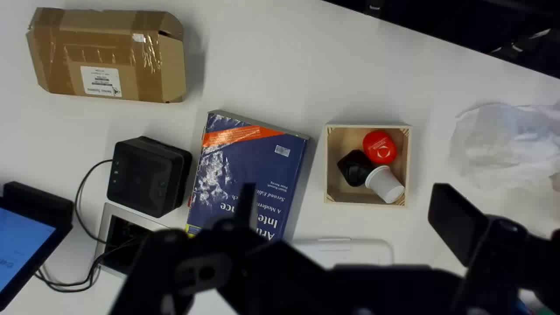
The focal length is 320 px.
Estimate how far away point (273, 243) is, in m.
0.098
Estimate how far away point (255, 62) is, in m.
0.572
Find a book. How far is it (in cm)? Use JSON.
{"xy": [251, 151], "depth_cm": 56.0}
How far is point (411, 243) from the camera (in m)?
0.580
